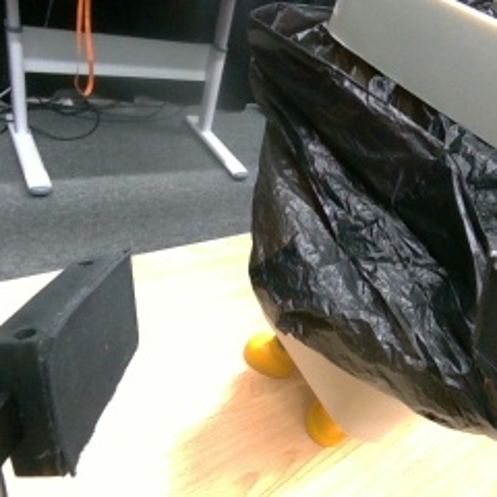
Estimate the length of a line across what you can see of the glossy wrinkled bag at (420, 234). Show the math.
Physical size: about 9.4 cm
Edges: (348, 371), (473, 135)
Apparent size = sqrt((473 - 348)^2 + (371 - 135)^2) = 267 px
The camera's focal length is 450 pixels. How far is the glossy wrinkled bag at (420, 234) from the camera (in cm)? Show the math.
Distance from the camera = focal length * physical size / apparent size = 450 * 9.4 / 267 = 15.8 cm
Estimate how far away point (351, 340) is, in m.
0.149
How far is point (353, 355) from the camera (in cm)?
15.3
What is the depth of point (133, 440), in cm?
31.6
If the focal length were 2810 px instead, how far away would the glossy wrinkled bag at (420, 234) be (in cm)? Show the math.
Distance from the camera = focal length * physical size / apparent size = 2810 * 9.4 / 267 = 98.9 cm
